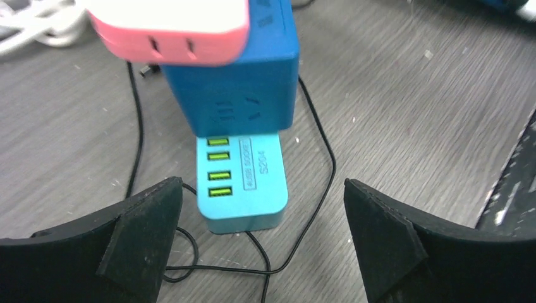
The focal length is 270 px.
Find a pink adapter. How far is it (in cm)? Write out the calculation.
Pixel: (160, 31)
Edges: (97, 33), (248, 33)
Span in pixels = 248 - 97 = 151 px
Real span ≈ 5.2 cm
Depth = focal length * real span / span in pixels = 270 * 5.2 / 151 = 9.3 cm
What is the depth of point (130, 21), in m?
0.089
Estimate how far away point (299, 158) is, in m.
0.195
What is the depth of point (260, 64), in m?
0.112
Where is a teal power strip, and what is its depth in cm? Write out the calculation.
Pixel: (243, 190)
Edges: (239, 136), (244, 230)
Span in pixels = sqrt((244 - 239)^2 + (230 - 136)^2) = 94 px
Real span ≈ 5.5 cm
Depth = focal length * real span / span in pixels = 270 * 5.5 / 94 = 15.8 cm
